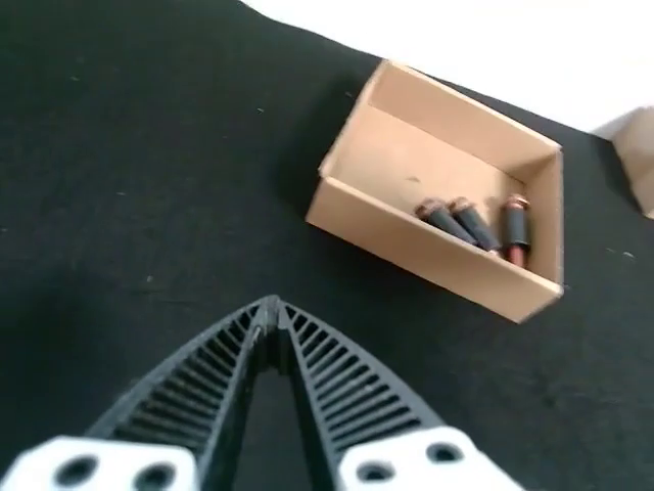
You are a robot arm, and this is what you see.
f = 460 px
- pixel x=215, y=355 range from camera: 0.10 m.
- pixel x=82, y=110 range from camera: 0.33 m.
- pixel x=605, y=76 range from camera: 0.44 m.
- pixel x=544, y=40 range from camera: 0.42 m.
- pixel x=338, y=275 range from camera: 0.27 m.
